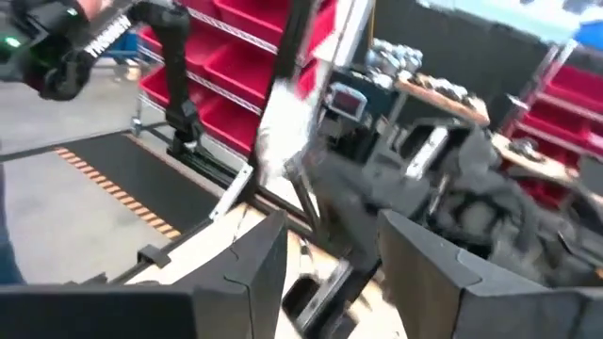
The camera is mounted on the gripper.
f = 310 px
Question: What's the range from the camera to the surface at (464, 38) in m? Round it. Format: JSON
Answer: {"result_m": 3.8}

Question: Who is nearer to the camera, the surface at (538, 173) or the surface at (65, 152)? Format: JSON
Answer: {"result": "surface at (65, 152)"}

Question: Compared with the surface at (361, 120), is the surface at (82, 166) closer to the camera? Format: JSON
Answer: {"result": true}

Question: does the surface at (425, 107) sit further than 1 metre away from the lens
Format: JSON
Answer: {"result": true}

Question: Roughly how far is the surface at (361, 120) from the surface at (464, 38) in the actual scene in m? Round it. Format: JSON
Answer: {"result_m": 2.2}

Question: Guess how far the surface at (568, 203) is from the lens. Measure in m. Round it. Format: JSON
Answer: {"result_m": 2.9}

